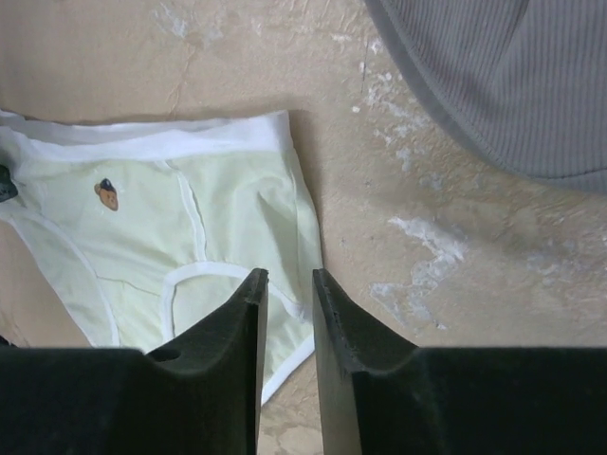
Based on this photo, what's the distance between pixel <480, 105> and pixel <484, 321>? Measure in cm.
Approximately 8.9 cm.
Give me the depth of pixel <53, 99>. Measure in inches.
Approximately 10.4 in.
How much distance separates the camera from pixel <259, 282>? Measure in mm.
Approximately 130 mm.
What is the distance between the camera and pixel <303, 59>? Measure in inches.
Approximately 6.8 in.
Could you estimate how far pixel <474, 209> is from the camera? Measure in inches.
Approximately 6.3 in.
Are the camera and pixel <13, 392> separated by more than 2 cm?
Yes.
